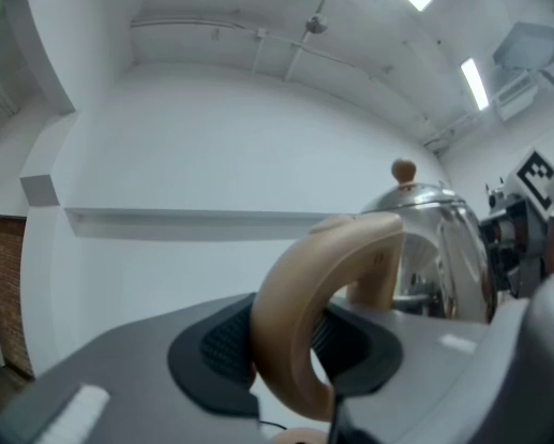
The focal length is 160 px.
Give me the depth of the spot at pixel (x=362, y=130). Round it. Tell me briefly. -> It's about 150 cm away.
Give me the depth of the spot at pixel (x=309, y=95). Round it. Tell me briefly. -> It's about 138 cm away.
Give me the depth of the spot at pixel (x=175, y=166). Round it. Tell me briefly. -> It's about 79 cm away.
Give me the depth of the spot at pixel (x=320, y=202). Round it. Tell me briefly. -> It's about 102 cm away.
